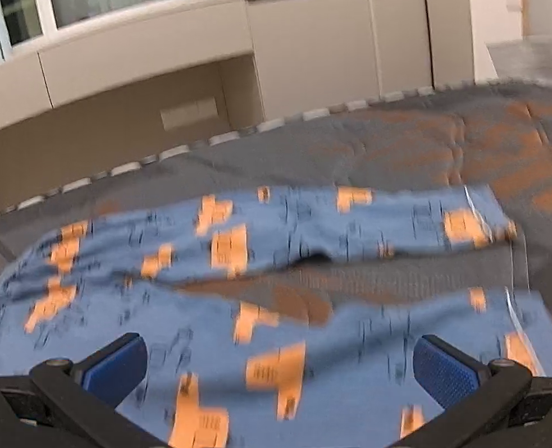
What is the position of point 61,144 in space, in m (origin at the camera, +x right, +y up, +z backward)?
(-0.967, 0.366, -1.681)

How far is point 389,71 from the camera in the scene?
5.063ft

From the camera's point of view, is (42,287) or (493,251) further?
(42,287)

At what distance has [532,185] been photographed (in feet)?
1.69

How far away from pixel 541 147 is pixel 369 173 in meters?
0.33

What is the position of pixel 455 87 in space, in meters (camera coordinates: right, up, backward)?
(0.514, 0.394, -1.074)

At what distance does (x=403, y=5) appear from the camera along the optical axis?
1.44 meters

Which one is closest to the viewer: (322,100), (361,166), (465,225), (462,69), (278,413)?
(278,413)

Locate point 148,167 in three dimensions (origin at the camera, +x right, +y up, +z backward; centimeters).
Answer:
(-26.8, 12.1, -84.4)

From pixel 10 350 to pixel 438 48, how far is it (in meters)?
1.79

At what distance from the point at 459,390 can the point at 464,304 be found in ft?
0.88

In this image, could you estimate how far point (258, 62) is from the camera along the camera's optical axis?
4.417 ft

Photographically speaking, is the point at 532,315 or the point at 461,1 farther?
the point at 461,1

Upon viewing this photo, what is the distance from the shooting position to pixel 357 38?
1439 mm

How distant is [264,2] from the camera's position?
1269 mm

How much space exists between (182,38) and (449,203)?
106.4 cm

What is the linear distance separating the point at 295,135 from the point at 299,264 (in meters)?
0.48

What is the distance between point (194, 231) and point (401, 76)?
4.432 feet

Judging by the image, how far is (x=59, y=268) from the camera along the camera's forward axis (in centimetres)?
48.4

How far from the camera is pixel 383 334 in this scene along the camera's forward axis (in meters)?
0.31

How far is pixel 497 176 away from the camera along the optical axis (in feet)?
1.83

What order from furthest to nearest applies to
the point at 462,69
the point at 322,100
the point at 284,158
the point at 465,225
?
the point at 462,69 → the point at 322,100 → the point at 284,158 → the point at 465,225

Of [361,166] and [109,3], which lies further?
[109,3]
